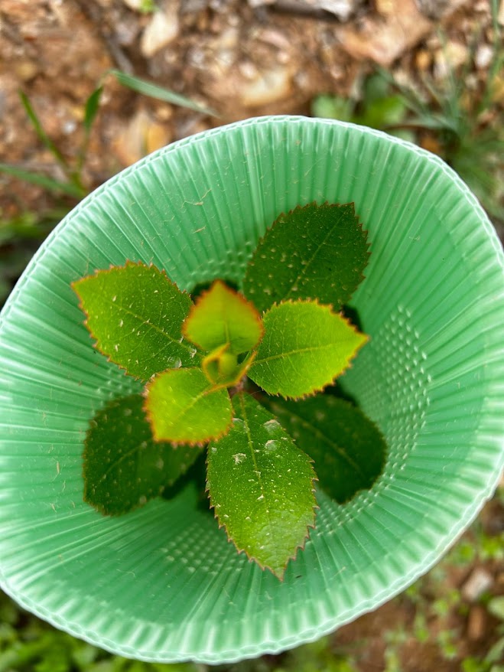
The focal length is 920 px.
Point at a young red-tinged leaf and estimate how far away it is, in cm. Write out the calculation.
Position in the image: (261, 486)
Opposite edges: (240, 394), (281, 576)
Span in the image = √((281 - 240)² + (576 - 394)²) = 187 px
Real span ≈ 4.5 cm
Depth = focal length × real span / span in the image = 920 × 4.5 / 187 = 22.1 cm
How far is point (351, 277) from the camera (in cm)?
22.9
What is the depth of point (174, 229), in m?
0.235
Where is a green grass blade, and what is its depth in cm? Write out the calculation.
Position in the image: (159, 92)
Opposite edges: (110, 73), (218, 115)
Span in the image = √((218 - 110)² + (115 - 73)²) = 116 px
Real span ≈ 4.5 cm
Depth = focal length × real span / span in the image = 920 × 4.5 / 116 = 35.7 cm
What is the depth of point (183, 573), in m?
0.226
